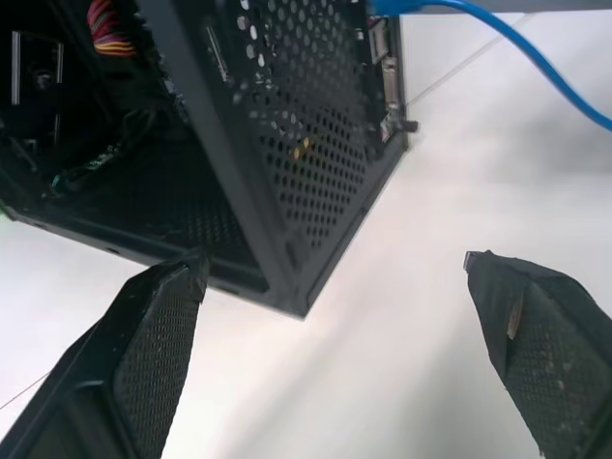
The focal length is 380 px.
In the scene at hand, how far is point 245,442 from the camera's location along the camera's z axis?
0.17 metres

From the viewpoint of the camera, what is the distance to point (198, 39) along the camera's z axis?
13.3cm

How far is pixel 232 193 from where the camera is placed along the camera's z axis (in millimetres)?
173

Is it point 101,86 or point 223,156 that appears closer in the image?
point 223,156

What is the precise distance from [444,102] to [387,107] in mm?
118

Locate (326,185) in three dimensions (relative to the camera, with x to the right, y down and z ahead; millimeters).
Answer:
(12, -26, 226)

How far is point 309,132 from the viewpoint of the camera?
0.667ft

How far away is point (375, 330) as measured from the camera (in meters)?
0.20

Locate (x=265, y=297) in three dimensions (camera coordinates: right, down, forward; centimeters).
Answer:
(-2.4, 4.1, 22.9)

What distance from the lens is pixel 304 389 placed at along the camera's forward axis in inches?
7.39

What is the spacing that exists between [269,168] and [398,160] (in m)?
0.17

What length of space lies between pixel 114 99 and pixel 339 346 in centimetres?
38.6

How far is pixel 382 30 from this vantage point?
0.829 feet

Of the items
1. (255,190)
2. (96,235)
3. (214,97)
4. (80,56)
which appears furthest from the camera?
(80,56)

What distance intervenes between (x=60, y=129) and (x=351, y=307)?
0.37 m

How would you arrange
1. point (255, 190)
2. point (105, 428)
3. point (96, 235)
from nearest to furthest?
point (105, 428) < point (255, 190) < point (96, 235)

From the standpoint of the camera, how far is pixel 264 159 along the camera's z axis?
0.571ft

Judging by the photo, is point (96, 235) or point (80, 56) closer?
point (96, 235)

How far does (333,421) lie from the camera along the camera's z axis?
17.2 centimetres

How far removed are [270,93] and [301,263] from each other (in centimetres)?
9.2

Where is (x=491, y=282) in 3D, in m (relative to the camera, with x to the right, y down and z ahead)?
(0.043, 0.012, 0.088)

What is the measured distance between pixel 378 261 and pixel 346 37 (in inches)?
5.36
